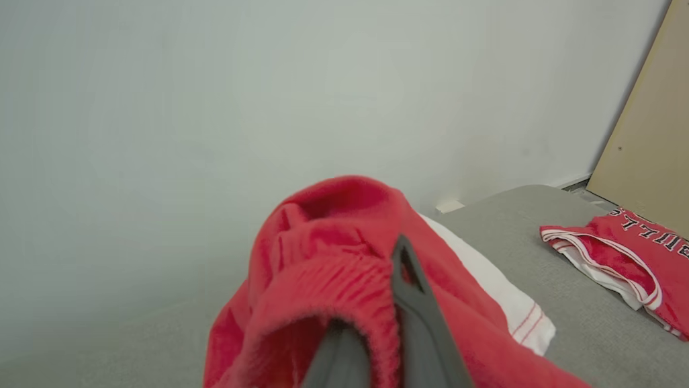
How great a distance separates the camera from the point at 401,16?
0.553m

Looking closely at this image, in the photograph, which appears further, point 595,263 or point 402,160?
point 402,160

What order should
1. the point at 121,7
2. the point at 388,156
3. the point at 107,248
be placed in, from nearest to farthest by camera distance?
the point at 121,7, the point at 107,248, the point at 388,156

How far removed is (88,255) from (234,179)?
238 mm

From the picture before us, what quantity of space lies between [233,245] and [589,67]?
985 millimetres

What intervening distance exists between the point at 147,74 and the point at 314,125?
246 mm

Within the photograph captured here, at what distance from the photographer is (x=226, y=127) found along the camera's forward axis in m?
0.517

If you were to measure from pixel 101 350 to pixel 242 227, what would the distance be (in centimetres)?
29.1

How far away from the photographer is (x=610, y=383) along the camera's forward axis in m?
0.284

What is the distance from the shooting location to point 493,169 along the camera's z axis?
0.855m

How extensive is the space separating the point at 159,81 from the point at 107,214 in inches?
8.29

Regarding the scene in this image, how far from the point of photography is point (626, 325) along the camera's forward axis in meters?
0.344

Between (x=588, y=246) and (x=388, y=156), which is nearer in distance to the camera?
(x=588, y=246)

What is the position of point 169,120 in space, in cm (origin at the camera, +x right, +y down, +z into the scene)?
(-24.3, -10.3, 48.0)

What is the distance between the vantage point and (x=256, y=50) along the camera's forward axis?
1.595 ft

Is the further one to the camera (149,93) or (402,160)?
(402,160)

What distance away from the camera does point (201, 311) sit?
383 millimetres

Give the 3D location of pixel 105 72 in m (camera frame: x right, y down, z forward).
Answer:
(-0.295, -0.150, 0.425)

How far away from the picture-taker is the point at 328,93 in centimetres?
56.0

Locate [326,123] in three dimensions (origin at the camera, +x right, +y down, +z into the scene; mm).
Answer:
(-30, -123, 585)

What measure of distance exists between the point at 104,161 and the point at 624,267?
721mm

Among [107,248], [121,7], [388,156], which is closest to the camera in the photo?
[121,7]

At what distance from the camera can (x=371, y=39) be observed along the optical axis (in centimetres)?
54.9
